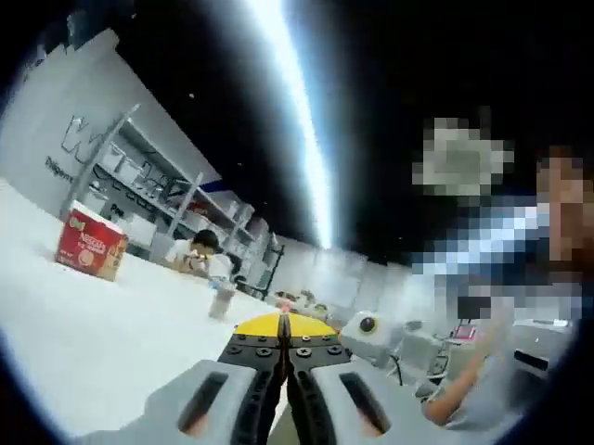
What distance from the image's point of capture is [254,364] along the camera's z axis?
0.183ft
